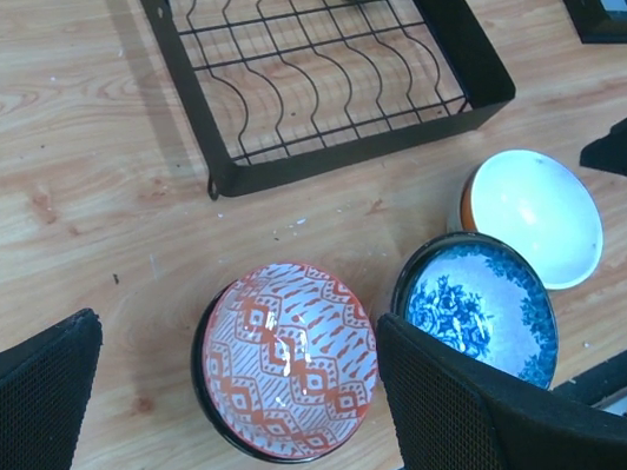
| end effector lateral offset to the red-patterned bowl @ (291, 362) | right: 3.6 cm |
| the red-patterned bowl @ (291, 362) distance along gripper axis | 9.0 cm |
